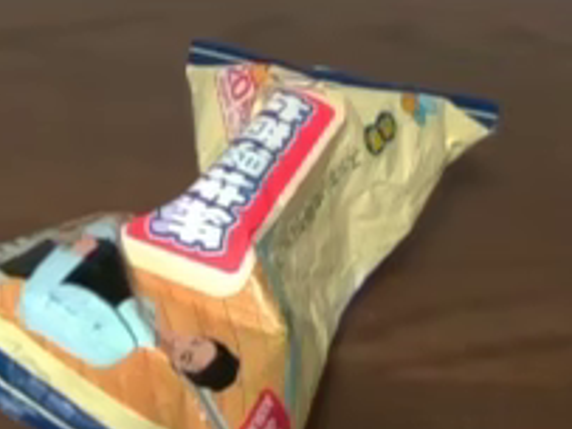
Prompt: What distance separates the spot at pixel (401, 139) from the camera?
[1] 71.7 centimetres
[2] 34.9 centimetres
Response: [2]

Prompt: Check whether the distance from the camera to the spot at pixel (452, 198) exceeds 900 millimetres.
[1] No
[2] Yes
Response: [1]

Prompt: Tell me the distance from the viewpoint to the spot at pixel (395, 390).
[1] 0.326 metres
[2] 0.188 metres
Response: [1]

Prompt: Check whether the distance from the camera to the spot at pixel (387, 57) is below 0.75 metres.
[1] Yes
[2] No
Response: [1]

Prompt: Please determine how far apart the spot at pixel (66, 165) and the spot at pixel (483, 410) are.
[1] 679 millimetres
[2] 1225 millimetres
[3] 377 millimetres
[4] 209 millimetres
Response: [4]

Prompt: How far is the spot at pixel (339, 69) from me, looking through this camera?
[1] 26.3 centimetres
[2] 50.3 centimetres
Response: [2]

